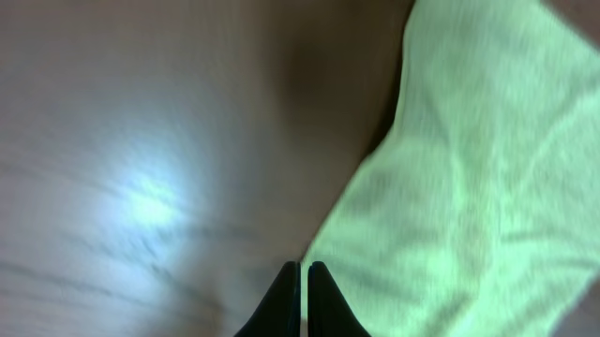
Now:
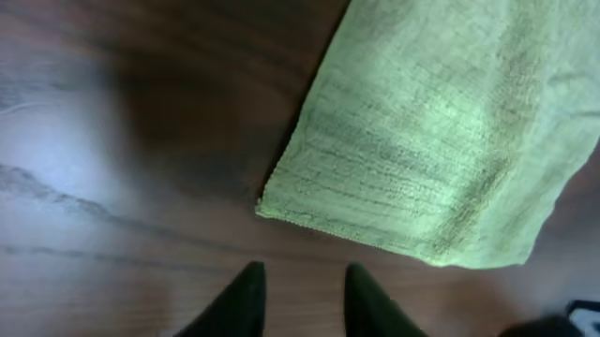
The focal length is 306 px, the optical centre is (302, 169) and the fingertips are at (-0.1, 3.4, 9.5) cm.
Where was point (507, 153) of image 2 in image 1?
[469, 290]
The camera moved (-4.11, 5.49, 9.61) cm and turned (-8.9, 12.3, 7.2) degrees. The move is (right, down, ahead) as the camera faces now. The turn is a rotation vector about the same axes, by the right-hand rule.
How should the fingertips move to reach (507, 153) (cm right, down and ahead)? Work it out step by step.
In image 1: (469, 290)
Lens distortion: small
Corrected for the turn = (469, 290) rotated by (8.9, -12.3, -7.2) degrees = (396, 215)
Shift in x = 396 - 507 = -111 px
Pixels from centre = 396 - 302 = 94 px
Depth = (focal length * move right - pixels from centre * move ahead) / shift = (306 * (-4.11) - 94 * 9.61) / (-111) = (-1257.66 - 903.34) / (-111) = -2161 / (-111) = 19.5 cm
Right of the camera: about 13.3 cm
Down from the camera: about -1.0 cm
Offset = (right, down, depth) - fingertips = (13.3, -1.0, 19.5) - (-0.1, 3.4, 9.5) = (13.4, -4.4, 10.0) cm
Between the fingers? no
